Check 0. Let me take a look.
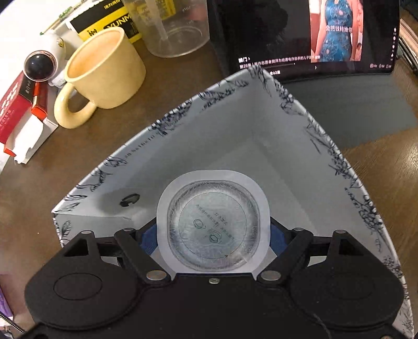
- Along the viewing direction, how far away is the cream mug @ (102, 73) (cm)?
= 16.7
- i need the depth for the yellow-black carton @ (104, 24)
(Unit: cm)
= 18.7
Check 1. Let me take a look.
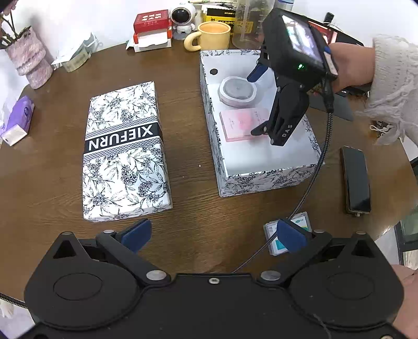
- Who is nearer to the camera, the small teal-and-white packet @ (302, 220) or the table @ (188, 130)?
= small teal-and-white packet
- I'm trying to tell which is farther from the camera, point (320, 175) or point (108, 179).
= point (320, 175)
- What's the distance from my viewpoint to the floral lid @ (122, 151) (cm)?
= 31.7
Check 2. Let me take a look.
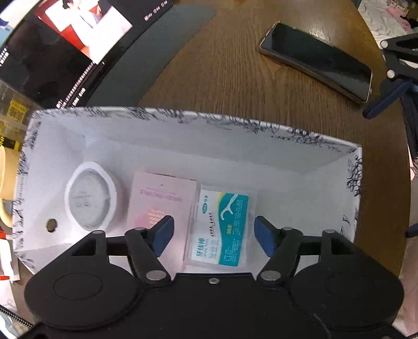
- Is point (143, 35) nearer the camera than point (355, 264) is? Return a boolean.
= False
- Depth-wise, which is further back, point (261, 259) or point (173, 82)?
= point (173, 82)
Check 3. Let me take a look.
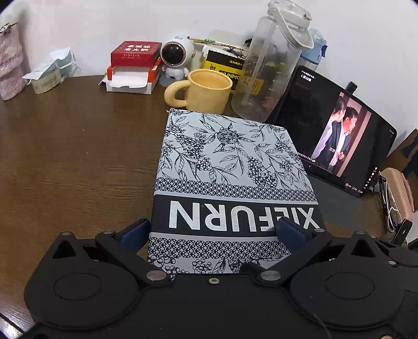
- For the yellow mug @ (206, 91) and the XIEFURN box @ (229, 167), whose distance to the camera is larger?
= yellow mug
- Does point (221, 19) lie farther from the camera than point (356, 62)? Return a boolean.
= False
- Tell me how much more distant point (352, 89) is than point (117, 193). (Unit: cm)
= 25.5
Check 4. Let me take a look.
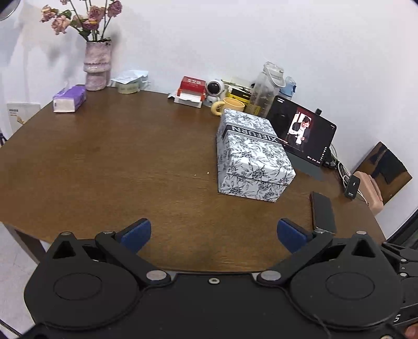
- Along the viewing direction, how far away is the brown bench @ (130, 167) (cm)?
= 43.9
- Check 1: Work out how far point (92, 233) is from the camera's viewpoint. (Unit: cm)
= 29.2
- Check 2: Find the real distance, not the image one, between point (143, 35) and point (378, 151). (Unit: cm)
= 41.9
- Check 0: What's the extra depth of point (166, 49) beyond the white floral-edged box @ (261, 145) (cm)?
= 5.0
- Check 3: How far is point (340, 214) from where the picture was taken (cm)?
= 32.9
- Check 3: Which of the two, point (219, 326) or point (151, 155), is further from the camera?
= point (151, 155)
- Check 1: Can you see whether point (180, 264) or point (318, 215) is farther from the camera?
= point (318, 215)
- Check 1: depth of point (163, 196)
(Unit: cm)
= 29.1
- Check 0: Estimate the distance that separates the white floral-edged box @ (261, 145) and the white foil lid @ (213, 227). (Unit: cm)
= 8.6
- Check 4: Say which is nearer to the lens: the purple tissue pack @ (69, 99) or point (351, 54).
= purple tissue pack @ (69, 99)
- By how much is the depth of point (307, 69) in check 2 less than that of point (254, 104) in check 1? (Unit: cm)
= 21.7
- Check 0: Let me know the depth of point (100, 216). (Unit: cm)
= 12.9
